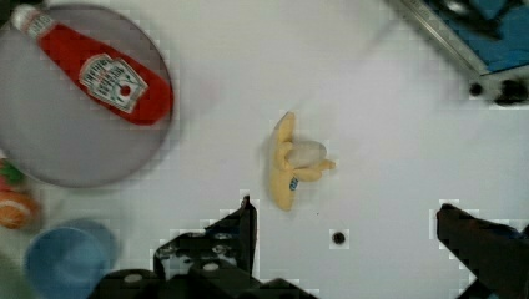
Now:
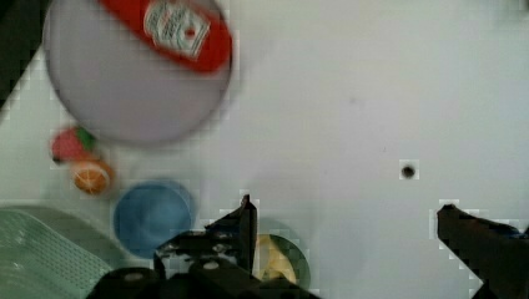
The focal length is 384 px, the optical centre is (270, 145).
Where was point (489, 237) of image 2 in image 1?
on the gripper
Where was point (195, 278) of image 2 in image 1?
on the gripper
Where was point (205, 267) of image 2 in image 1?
on the gripper
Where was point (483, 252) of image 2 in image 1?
on the gripper
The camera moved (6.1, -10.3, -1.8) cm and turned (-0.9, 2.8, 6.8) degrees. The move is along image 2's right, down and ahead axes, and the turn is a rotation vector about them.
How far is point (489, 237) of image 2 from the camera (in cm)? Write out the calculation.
Match in image 1: it moves with the camera, so can't triangulate
Depth ≈ 13.3 cm
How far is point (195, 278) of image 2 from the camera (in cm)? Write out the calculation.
Match in image 1: it moves with the camera, so can't triangulate
Depth ≈ 9.7 cm
